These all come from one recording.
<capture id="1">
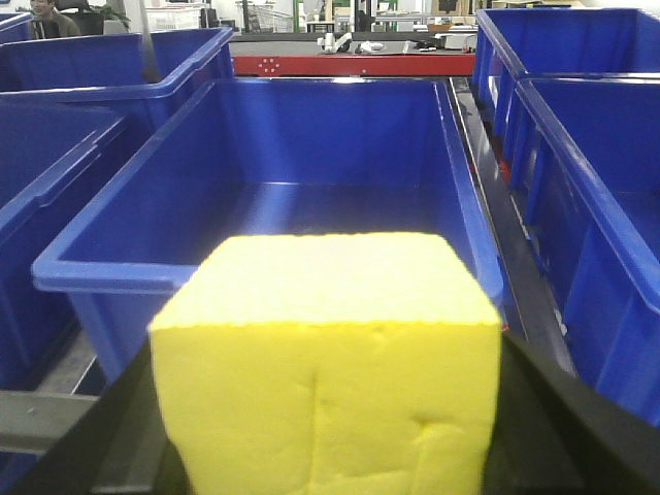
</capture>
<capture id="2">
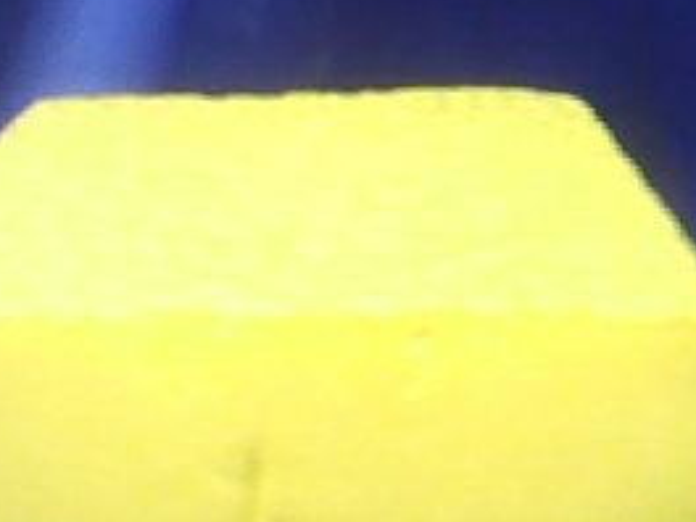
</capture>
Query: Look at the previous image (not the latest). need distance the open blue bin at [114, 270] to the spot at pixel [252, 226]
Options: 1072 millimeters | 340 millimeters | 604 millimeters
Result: 340 millimeters
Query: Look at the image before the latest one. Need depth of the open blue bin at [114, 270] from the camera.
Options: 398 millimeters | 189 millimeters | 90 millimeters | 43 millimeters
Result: 398 millimeters
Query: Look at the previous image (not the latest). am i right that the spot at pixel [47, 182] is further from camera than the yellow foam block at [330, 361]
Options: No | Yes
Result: Yes
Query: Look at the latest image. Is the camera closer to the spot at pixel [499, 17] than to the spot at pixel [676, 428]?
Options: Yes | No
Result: No
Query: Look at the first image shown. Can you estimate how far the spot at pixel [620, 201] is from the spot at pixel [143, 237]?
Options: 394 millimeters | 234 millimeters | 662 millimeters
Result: 662 millimeters
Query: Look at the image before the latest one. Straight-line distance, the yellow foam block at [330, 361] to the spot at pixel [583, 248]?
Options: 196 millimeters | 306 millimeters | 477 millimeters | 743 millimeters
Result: 477 millimeters
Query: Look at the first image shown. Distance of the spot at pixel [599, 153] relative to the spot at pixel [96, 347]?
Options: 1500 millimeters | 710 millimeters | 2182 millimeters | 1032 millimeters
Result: 710 millimeters
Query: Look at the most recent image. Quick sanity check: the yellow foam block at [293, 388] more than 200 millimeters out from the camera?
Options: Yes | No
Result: No
